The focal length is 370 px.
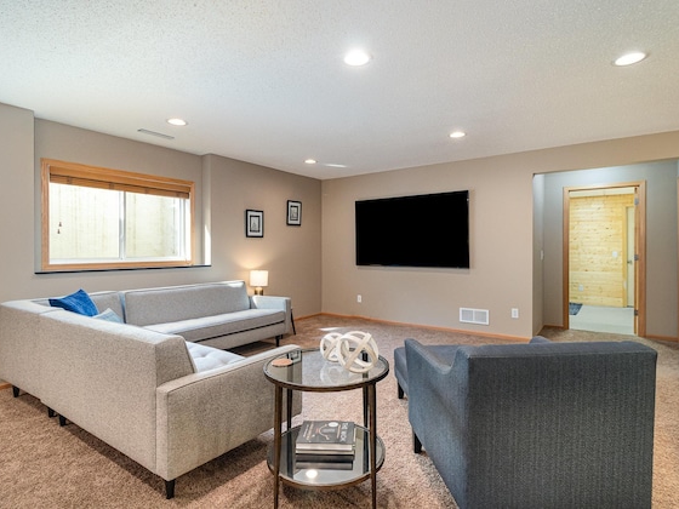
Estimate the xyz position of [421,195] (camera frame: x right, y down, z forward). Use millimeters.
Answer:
(1160, -835, 5289)

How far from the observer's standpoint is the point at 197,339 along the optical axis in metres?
3.51

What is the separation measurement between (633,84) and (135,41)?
128 inches

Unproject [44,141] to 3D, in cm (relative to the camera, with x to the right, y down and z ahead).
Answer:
(-268, -103, 340)

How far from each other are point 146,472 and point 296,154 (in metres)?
3.59

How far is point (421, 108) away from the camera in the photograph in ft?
10.1

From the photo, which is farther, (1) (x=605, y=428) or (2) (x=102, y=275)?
(2) (x=102, y=275)

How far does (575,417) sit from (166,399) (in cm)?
162

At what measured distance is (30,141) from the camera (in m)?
3.20

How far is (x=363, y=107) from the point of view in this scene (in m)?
3.06

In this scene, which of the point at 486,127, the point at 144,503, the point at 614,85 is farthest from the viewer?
the point at 486,127

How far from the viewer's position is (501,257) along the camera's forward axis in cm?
470

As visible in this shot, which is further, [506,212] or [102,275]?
[506,212]

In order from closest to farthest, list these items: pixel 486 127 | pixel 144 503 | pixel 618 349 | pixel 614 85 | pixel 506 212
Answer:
1. pixel 618 349
2. pixel 144 503
3. pixel 614 85
4. pixel 486 127
5. pixel 506 212

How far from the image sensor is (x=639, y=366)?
130 cm

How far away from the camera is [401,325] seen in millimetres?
5450

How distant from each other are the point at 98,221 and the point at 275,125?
2.14 meters

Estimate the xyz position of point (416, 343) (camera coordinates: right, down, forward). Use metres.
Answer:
(0.42, 0.49, 2.05)

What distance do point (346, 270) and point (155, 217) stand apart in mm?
2929

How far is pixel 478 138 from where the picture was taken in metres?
3.94

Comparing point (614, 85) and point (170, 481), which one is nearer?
point (170, 481)

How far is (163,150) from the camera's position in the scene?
4311 millimetres

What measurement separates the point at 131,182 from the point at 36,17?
2.33m
